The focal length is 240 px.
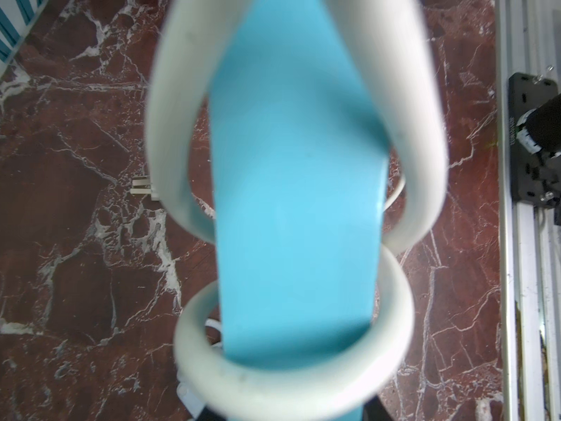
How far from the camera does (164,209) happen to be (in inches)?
11.88

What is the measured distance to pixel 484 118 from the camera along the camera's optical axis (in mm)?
341

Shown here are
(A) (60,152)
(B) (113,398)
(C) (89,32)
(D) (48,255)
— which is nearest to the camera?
(B) (113,398)

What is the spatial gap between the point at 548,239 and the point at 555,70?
0.275 m

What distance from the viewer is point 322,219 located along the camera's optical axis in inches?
1.94

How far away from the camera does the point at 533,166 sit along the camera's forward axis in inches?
12.22

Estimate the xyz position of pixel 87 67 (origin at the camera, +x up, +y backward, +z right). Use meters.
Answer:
(0.191, -0.349, -0.274)

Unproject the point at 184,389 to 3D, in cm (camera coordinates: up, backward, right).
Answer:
(-15.0, -21.6, -8.5)

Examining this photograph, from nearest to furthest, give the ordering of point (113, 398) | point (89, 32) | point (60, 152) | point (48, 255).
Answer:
point (113, 398) < point (48, 255) < point (60, 152) < point (89, 32)

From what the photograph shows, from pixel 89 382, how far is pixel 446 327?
0.398 m

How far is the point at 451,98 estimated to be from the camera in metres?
0.349

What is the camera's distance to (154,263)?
286 mm

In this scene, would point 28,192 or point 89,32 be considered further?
point 89,32

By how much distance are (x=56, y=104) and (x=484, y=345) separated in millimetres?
616

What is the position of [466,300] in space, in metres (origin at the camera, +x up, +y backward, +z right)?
(-0.104, -0.279, 0.229)

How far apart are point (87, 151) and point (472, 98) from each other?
0.554 metres

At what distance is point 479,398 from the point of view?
254 millimetres

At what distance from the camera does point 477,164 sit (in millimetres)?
322

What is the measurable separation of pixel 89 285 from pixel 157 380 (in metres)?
0.126

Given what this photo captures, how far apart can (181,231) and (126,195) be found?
0.082 metres

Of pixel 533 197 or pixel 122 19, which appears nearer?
pixel 533 197

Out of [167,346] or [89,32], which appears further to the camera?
[89,32]

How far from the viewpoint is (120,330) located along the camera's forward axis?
268 millimetres
